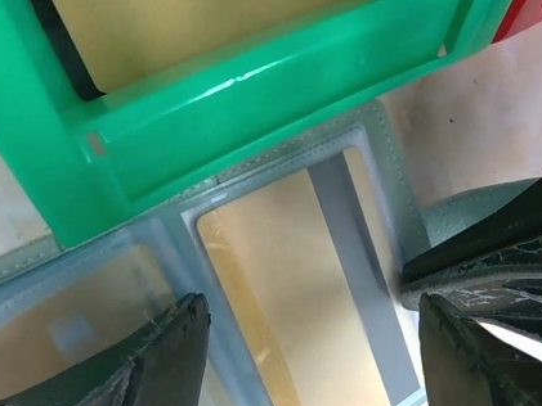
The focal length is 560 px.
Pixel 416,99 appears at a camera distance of 0.180 m.
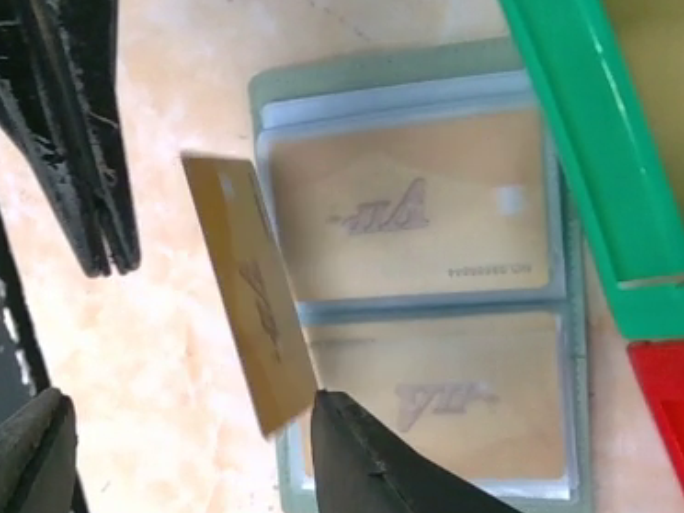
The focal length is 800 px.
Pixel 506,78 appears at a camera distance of 0.259 m.
